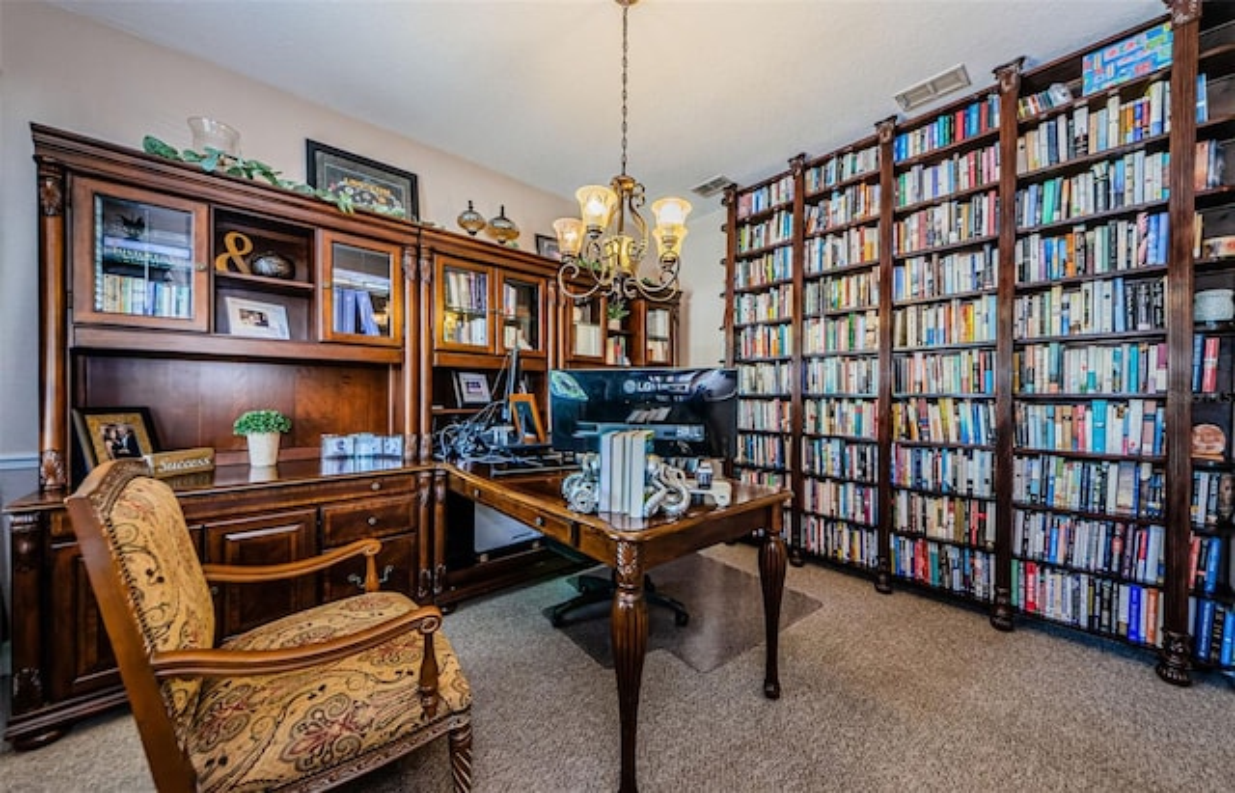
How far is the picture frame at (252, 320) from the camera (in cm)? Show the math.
Endpoints: (225, 316), (288, 321)
True span ≈ 31.6 cm
Apparent span = √((288 - 225)² + (321 - 316)²) = 63 px
Focal length ≈ 450 px
Distance = focal length × true span / apparent span = 450 × 31.6 / 63 = 225.7 cm
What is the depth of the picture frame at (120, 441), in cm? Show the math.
Endpoints: (77, 439), (152, 422)
True span ≈ 31.7 cm
Apparent span = √((152 - 77)² + (439 - 422)²) = 77 px
Distance = focal length × true span / apparent span = 450 × 31.7 / 77 = 185.3 cm
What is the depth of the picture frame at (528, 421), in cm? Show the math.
Endpoints: (520, 393), (532, 443)
True span ≈ 30.3 cm
Apparent span = √((532 - 520)² + (443 - 393)²) = 51 px
Distance = focal length × true span / apparent span = 450 × 30.3 / 51 = 267.4 cm
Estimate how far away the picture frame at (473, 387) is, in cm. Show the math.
Endpoints: (455, 389), (490, 389)
True span ≈ 23.2 cm
Apparent span = 490 - 455 = 35 px
Distance = focal length × true span / apparent span = 450 × 23.2 / 35 = 298.3 cm
